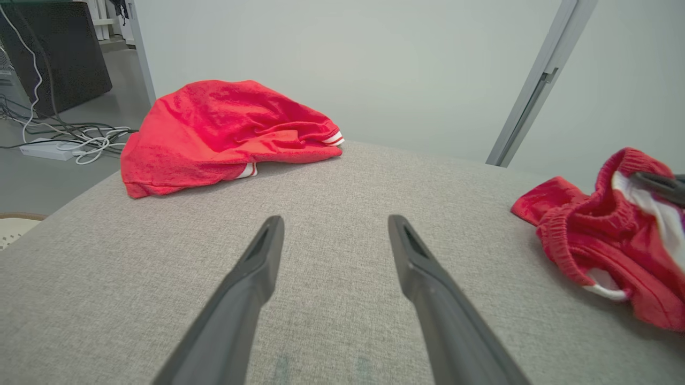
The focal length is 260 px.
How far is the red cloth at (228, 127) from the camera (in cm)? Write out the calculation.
Real size ≈ 22.5 cm
Endpoints: (123, 150), (313, 109)
Size in the image = √((313 - 123)² + (150 - 109)²) = 194 px
Distance = focal length × real size / size in the image = 260 × 22.5 / 194 = 30.2 cm
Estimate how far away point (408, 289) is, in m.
0.083
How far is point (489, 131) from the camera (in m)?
0.676
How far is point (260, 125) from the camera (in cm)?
33.3
